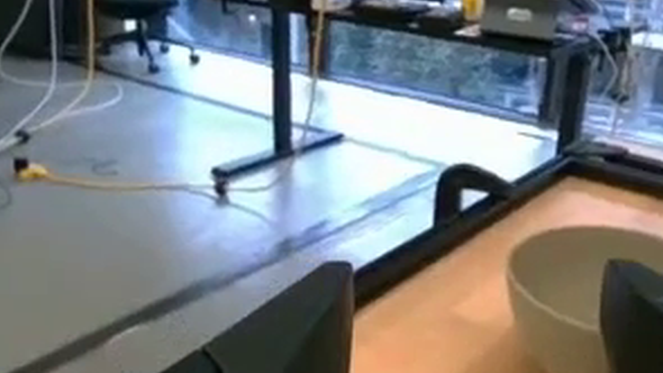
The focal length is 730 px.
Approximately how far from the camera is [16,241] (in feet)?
8.140

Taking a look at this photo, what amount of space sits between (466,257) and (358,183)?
2416 millimetres

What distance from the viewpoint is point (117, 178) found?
9.790 ft

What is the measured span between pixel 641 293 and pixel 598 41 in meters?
2.389

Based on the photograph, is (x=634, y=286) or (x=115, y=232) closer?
(x=634, y=286)

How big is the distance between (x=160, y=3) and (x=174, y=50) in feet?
1.677

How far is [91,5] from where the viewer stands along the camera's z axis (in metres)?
4.197

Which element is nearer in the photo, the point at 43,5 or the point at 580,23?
the point at 580,23

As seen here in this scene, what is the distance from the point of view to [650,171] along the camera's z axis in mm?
818

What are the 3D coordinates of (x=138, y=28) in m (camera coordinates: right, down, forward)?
(-1.138, -0.949, 4.482)

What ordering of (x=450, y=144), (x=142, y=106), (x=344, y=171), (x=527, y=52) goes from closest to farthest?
1. (x=527, y=52)
2. (x=344, y=171)
3. (x=450, y=144)
4. (x=142, y=106)

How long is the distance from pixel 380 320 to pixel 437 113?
3478 mm

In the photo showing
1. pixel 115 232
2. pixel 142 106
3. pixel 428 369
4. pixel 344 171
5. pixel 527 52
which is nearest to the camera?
pixel 428 369

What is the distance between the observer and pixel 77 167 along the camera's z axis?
3.101 m

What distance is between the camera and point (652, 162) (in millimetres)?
823

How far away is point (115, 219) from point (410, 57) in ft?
6.530

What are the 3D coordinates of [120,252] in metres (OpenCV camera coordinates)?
(-0.667, 0.212, 2.430)

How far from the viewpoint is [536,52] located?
2.125 meters

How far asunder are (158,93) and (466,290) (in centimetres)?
373.3

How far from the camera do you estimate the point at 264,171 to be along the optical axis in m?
3.122

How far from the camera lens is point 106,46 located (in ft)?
14.725

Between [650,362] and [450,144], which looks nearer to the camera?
[650,362]

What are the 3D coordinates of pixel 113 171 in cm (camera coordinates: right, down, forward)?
(-86.9, -6.1, 306.0)
